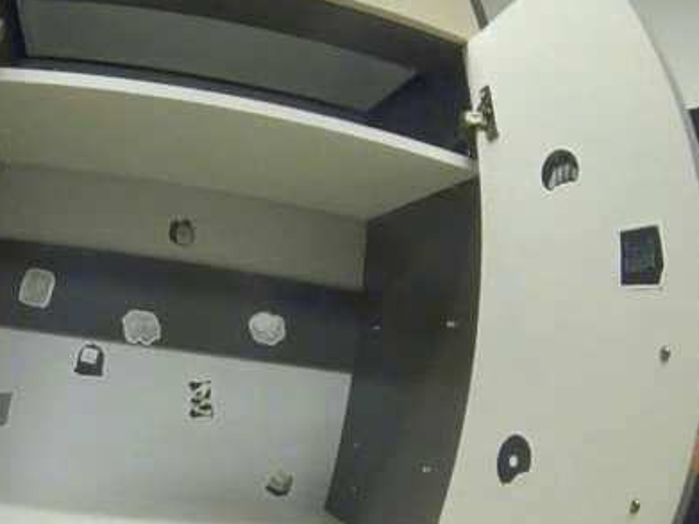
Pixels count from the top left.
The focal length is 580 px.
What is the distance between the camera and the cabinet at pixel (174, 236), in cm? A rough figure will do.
Close to 65 cm.
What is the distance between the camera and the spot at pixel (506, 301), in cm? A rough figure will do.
Close to 48 cm.
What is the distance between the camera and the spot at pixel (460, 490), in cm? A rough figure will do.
Close to 44 cm.
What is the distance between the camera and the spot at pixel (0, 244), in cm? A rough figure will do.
Close to 56 cm.
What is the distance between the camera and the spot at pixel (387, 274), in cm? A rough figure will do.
Close to 69 cm.
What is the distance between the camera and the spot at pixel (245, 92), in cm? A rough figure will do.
Close to 72 cm.
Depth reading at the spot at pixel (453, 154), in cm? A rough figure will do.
Looks like 55 cm.
